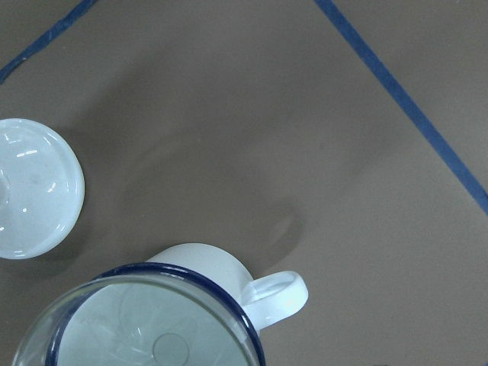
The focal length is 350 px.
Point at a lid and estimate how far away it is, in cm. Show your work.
Pixel: (41, 175)
Endpoints: (41, 124), (41, 253)
Apparent size = 253 - 124 = 129 px
True size: about 9.6 cm
Distance from the camera = focal length * true size / apparent size = 350 * 9.6 / 129 = 26.0 cm
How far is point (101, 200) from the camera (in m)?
0.276
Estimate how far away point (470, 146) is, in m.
0.247
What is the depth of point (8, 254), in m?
0.261
